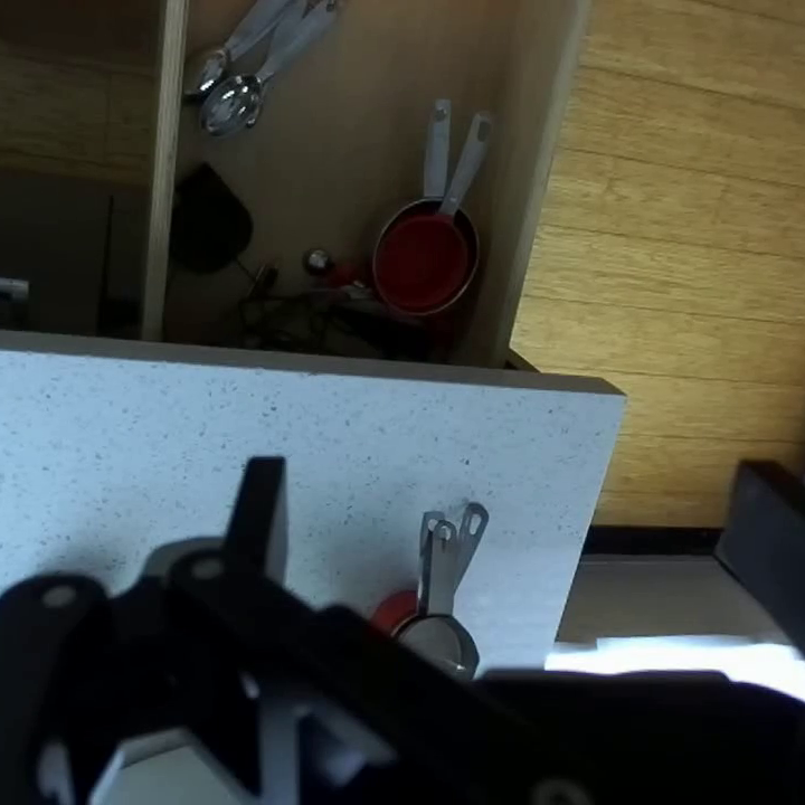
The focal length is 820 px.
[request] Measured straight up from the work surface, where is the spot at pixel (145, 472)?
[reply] 0.000 metres.
